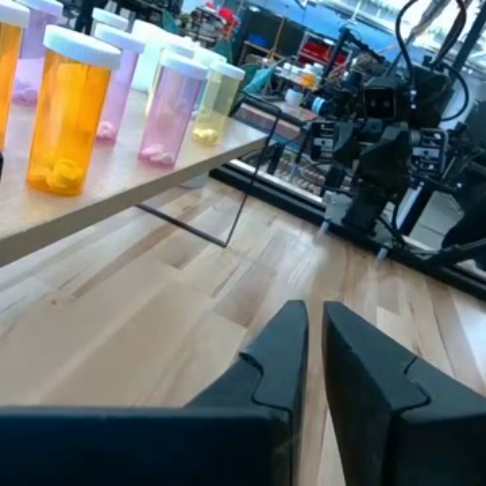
Viewed through the wrist-mounted camera, the pink bottle seen at <184, 72> is displaced vertically from the gripper's boresight by 2.5 inches up.
The alignment correction needed for the white cap seen at <69, 42> in the gripper's own frame is 3.3 inches left and 2.8 inches up.
The lateral shift required before the jaws line up with the pink bottle seen at <184, 72> is 2.5 inches left.
